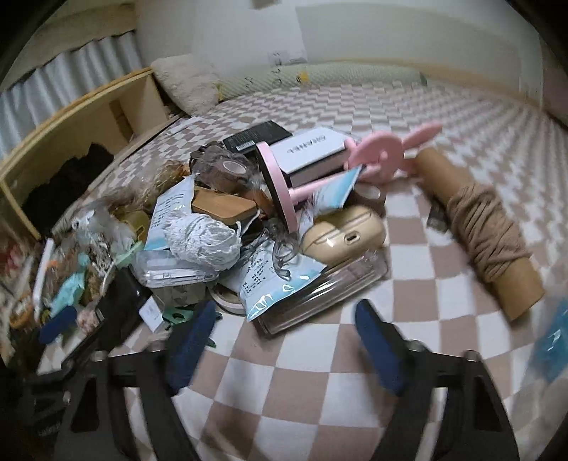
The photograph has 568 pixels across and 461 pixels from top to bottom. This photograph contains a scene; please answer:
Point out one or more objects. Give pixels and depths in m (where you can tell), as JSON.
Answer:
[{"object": "pink stand mirror", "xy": [280, 184]}, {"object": "light blue packet", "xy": [270, 284], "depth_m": 0.152}, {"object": "beige earbud case", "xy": [344, 234], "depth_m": 0.163}, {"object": "clear plastic box", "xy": [320, 291]}]

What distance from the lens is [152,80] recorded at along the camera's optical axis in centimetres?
56.7

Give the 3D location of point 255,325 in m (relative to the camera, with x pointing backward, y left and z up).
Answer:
(-0.164, 0.024, -0.065)

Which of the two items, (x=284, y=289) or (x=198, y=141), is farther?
(x=198, y=141)

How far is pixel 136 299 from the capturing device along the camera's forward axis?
181mm

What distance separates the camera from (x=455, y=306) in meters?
0.13

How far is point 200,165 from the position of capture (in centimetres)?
23.4

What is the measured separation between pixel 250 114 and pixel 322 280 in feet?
1.99

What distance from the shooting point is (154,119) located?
0.71 m

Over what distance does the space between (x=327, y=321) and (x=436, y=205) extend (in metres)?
0.17

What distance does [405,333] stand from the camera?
0.13 metres

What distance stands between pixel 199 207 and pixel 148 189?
4.07 inches

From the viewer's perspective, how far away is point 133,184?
0.774 ft

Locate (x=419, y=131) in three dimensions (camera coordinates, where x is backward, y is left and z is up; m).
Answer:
(-0.186, -0.148, 0.124)

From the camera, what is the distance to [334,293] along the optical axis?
6.06 inches

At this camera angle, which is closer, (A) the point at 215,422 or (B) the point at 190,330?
(B) the point at 190,330

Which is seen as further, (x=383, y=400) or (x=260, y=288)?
(x=260, y=288)

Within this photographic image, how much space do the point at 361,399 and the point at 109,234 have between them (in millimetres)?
308
